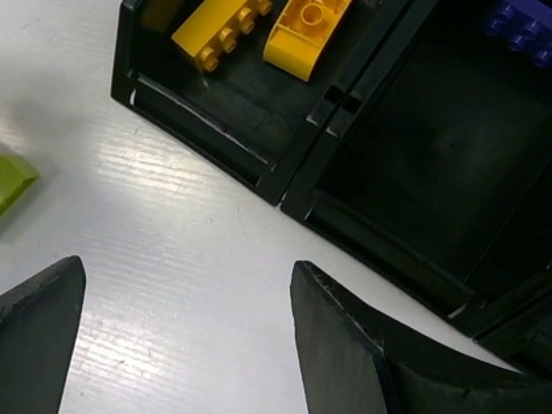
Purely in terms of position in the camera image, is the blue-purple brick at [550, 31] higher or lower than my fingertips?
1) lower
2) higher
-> 2
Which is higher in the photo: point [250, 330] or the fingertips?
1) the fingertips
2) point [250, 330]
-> 1
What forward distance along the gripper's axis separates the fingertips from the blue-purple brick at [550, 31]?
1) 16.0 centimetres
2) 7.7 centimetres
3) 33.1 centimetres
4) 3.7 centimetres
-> 1
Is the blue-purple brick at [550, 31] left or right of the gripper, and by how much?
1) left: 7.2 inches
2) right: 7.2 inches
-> 2
